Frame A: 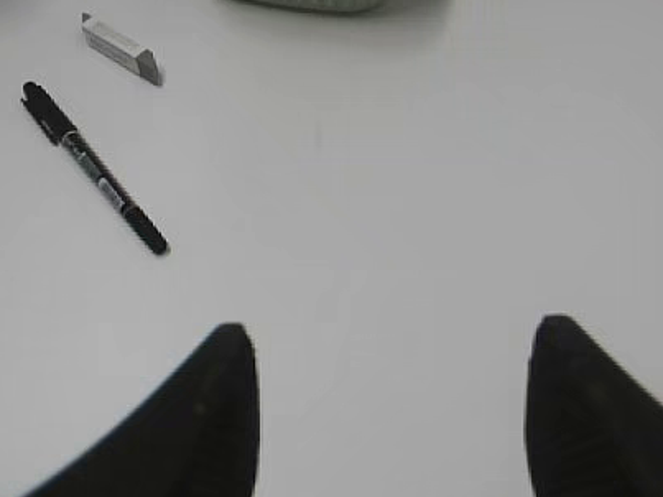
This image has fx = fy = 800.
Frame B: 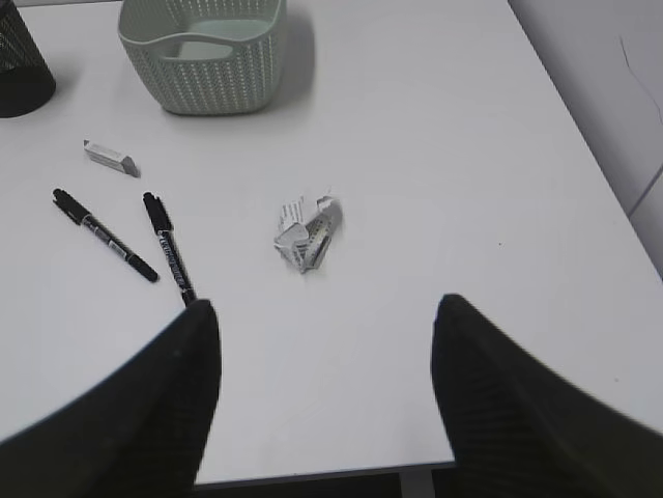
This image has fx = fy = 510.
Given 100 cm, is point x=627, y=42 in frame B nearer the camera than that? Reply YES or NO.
YES
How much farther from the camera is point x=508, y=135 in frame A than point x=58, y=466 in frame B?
38.5 cm
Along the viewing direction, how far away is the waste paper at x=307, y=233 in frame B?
Roughly 39.7 cm
